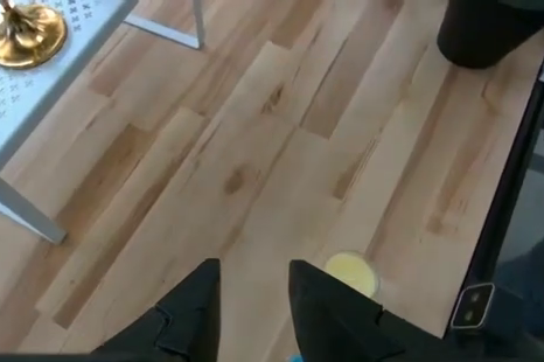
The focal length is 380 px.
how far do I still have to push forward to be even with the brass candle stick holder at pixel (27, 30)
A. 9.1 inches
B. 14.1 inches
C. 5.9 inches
A.
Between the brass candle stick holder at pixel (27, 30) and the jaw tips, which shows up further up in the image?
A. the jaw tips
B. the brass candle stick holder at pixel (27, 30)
B.
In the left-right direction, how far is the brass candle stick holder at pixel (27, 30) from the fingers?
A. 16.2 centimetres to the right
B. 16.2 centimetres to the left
B.
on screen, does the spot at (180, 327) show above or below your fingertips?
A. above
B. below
B.
